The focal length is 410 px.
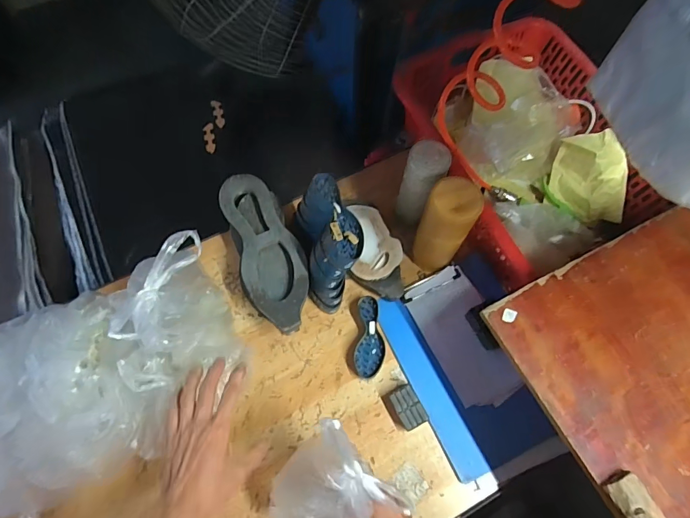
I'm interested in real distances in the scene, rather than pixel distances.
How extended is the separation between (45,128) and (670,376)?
182.9 centimetres

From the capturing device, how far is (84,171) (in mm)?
1377

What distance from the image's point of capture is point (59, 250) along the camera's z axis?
130.3 cm

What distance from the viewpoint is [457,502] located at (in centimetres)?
62.2

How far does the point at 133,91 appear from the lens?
5.001ft

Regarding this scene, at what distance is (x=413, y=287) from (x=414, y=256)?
0.058m

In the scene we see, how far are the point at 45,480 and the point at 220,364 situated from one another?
0.907 feet

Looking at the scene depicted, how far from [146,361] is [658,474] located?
67.5cm

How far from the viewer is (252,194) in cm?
74.2

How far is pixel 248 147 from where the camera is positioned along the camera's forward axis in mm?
1421

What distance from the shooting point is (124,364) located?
0.597 m

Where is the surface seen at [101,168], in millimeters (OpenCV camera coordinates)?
(-801, -298, 1363)

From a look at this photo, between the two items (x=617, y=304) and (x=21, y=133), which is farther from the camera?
(x=21, y=133)

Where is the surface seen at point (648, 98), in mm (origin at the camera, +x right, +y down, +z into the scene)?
(241, -127, 328)

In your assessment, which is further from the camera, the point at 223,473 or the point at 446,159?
the point at 446,159

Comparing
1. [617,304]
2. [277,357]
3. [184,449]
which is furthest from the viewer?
[277,357]

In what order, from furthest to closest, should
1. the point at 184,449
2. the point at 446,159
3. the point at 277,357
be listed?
the point at 277,357 > the point at 446,159 > the point at 184,449

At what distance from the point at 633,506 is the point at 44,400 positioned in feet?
2.274

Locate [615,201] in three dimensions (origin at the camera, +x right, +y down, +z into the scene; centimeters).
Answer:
(49.7, -10.6, 76.1)

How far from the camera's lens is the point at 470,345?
2.298ft

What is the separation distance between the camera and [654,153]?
0.318 metres

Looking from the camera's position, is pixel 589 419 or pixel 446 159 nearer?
pixel 589 419

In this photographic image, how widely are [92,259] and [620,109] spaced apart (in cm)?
135.2
